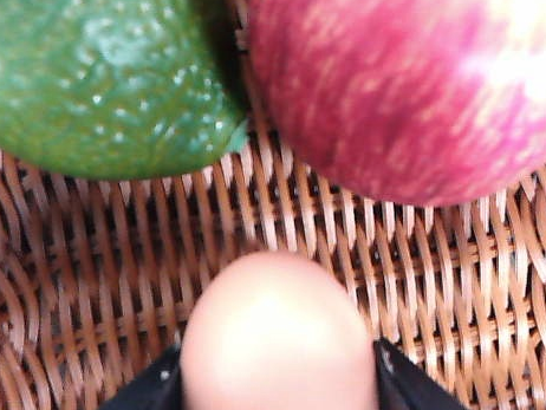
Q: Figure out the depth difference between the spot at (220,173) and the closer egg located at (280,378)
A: 4 centimeters
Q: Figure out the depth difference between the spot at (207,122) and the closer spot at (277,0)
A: 3 centimeters
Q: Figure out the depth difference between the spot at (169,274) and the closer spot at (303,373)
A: 4 centimeters
